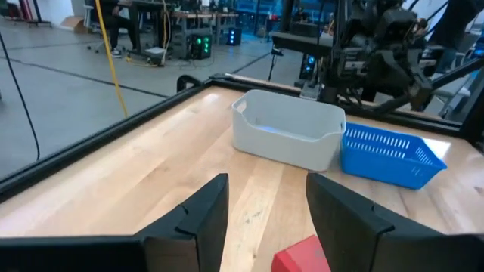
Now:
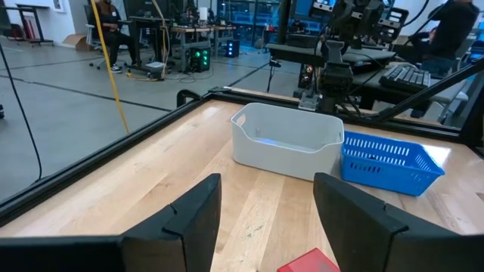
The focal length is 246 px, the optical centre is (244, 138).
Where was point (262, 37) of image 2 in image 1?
[264, 26]
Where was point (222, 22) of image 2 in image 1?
[225, 9]
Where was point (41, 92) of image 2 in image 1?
[39, 74]
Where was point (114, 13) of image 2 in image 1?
out of view
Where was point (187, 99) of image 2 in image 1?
[187, 84]
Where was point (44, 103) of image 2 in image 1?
[42, 86]
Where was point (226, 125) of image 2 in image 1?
[226, 112]
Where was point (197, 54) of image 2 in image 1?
[198, 40]
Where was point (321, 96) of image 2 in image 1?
[323, 86]
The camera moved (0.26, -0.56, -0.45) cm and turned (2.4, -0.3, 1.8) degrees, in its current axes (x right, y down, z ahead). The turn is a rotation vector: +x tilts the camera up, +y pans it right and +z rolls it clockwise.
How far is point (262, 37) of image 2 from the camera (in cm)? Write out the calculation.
Same point in image 1: (264, 26)
Lens distortion: small
Corrected for the turn = (264, 26) rotated by (-2.4, 0.3, -1.8) degrees = (262, 38)
Parallax in y = 38 - 37 = 1 px, too small to triangulate
Estimated depth ~ 553.1 cm
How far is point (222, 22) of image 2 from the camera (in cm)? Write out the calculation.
Same point in image 1: (225, 9)
Lens distortion: small
Corrected for the turn = (225, 9) rotated by (-2.4, 0.3, -1.8) degrees = (223, 23)
Parallax in x = 223 - 222 = 1 px, too small to triangulate
Estimated depth ~ 515.4 cm
